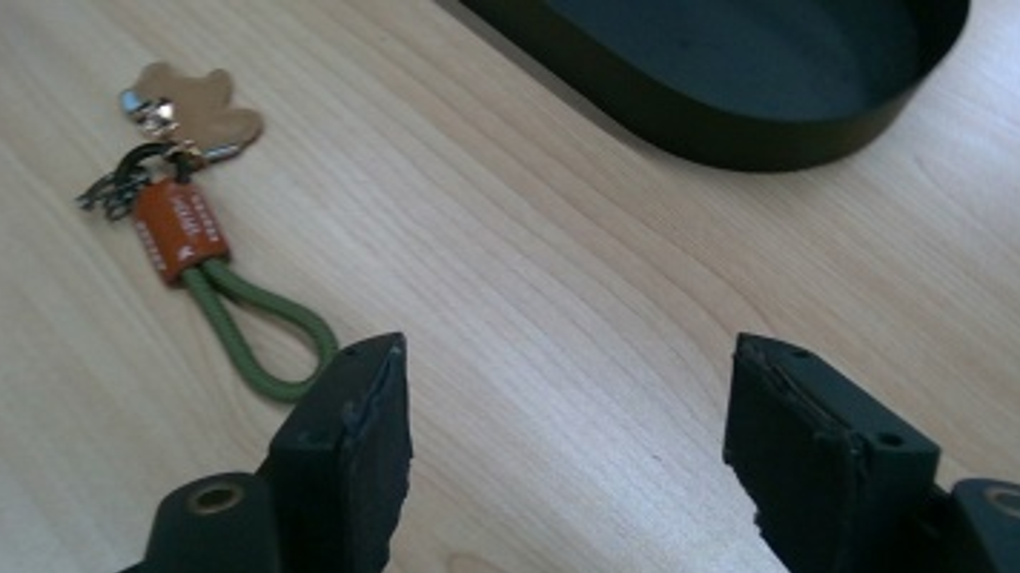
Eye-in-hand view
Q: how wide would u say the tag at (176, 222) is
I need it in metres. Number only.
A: 0.025
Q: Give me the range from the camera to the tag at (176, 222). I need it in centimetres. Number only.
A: 21.2
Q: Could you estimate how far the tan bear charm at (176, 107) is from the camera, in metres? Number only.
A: 0.241
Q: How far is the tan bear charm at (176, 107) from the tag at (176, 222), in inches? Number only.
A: 2.4
